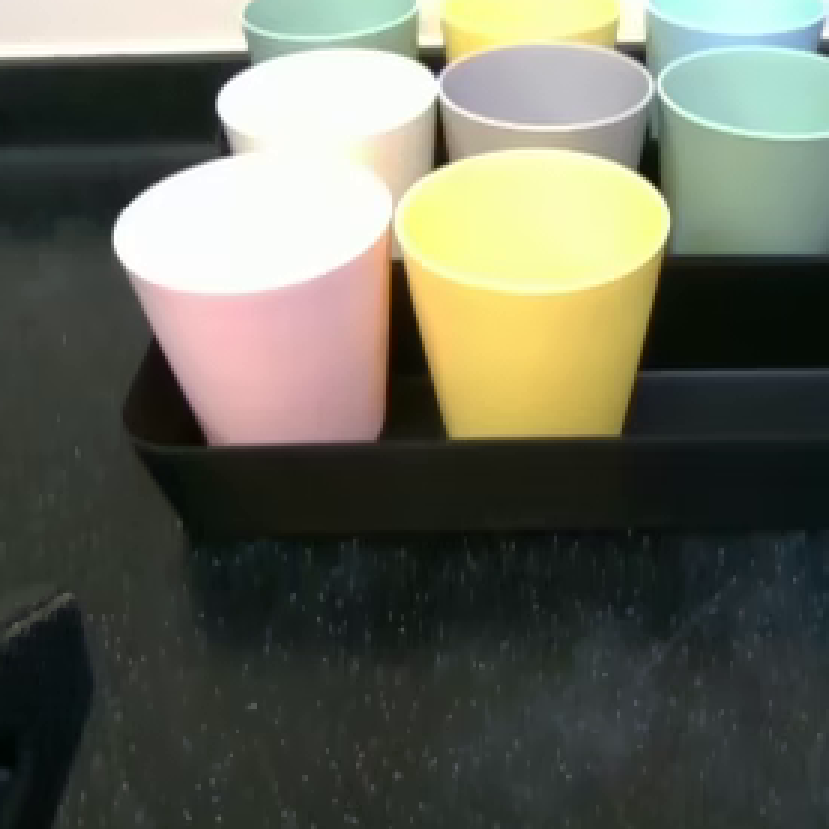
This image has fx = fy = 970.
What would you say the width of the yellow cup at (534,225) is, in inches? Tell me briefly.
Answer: 2.5 inches
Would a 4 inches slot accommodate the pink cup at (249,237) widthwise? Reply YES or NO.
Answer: YES
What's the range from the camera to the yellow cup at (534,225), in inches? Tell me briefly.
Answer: 11.8 inches from the camera.
